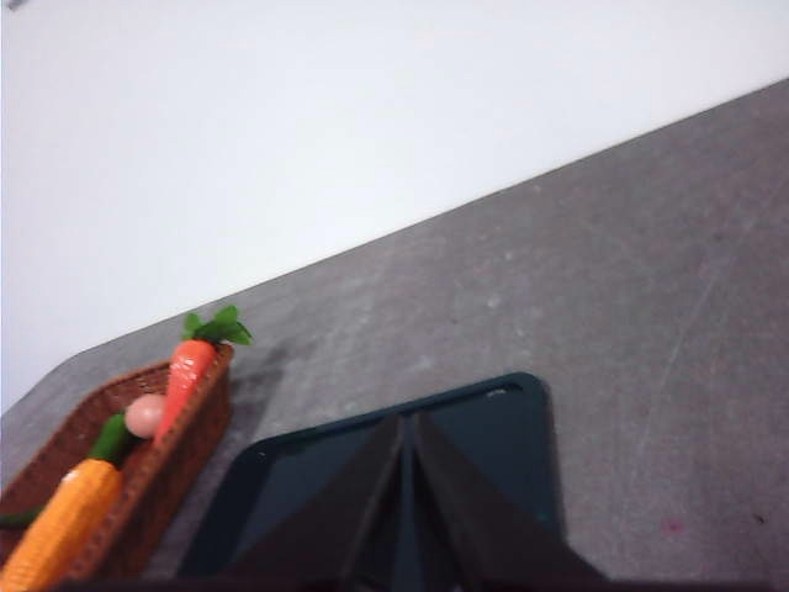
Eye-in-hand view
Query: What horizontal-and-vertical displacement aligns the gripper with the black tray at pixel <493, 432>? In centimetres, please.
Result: 5.9 centimeters to the right, then 14.8 centimeters down
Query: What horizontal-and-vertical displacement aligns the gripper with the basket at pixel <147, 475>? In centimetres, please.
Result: 18.9 centimeters to the left, then 20.0 centimeters down
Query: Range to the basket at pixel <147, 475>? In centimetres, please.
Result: Around 41.0 centimeters
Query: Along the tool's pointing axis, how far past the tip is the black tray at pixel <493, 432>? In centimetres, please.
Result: Around 20.8 centimeters
